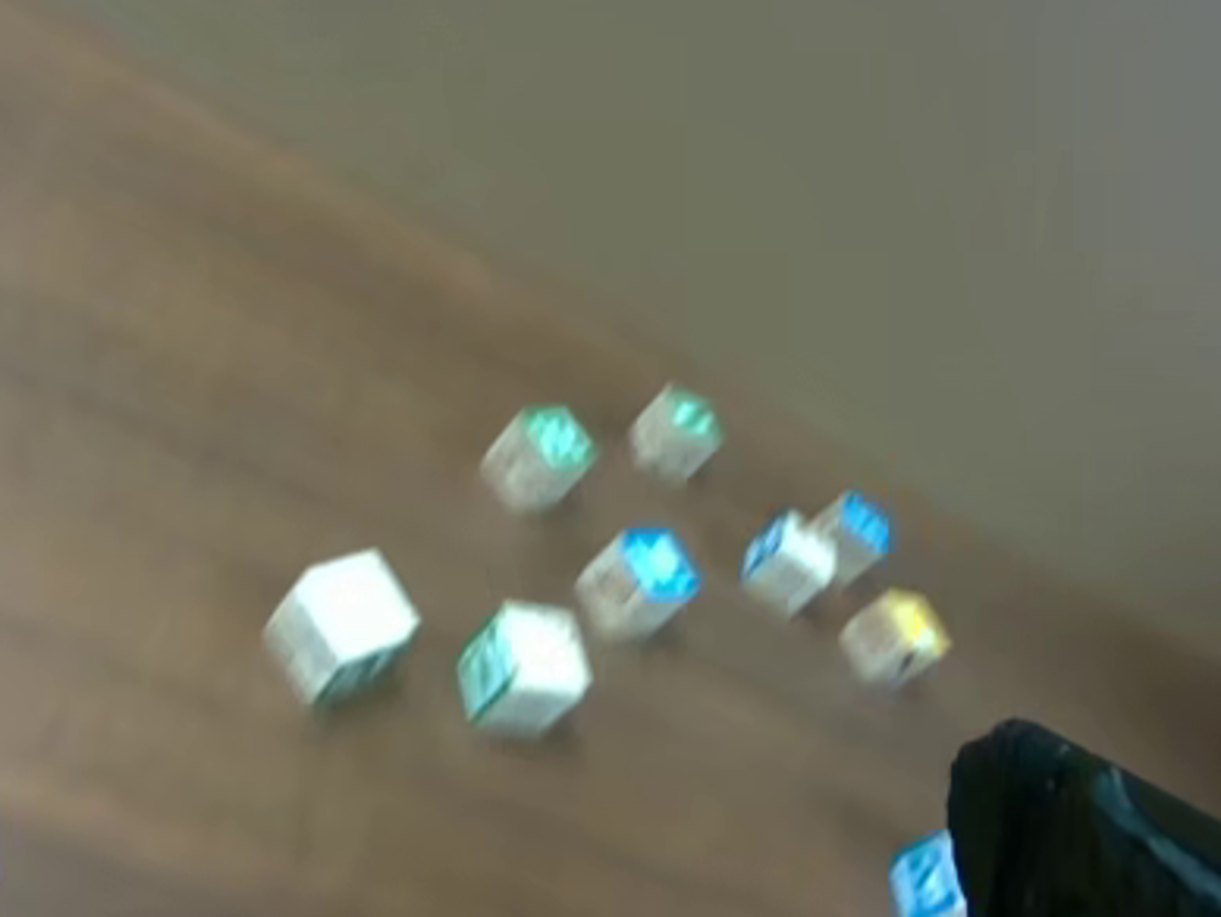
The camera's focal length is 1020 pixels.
| true width of the yellow-faced cube at (896,635) (centimeters) | 5 |
